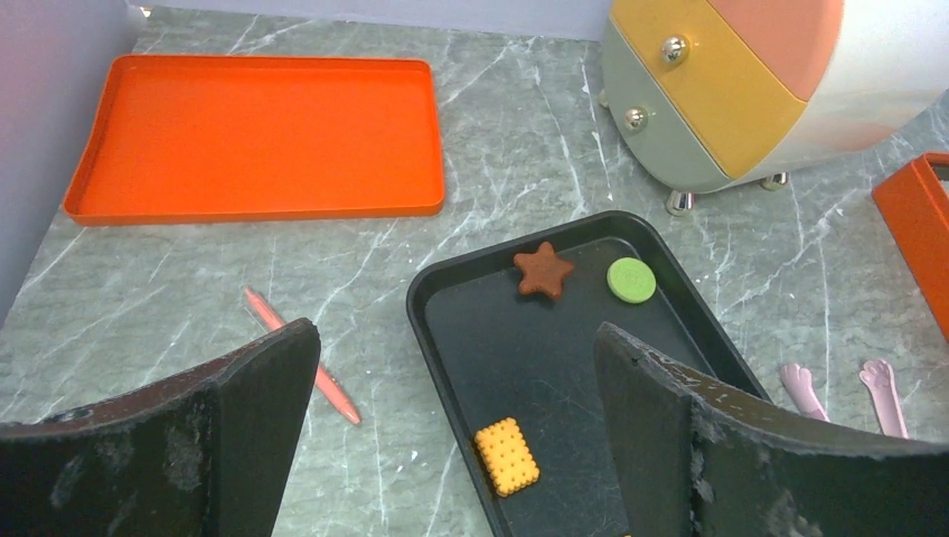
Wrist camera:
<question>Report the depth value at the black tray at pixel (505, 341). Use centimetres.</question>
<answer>40 centimetres</answer>
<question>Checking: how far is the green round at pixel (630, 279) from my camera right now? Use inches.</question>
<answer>17 inches</answer>
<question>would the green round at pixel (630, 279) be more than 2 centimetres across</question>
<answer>Yes</answer>
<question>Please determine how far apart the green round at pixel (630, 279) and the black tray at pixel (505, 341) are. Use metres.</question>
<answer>0.13 metres</answer>
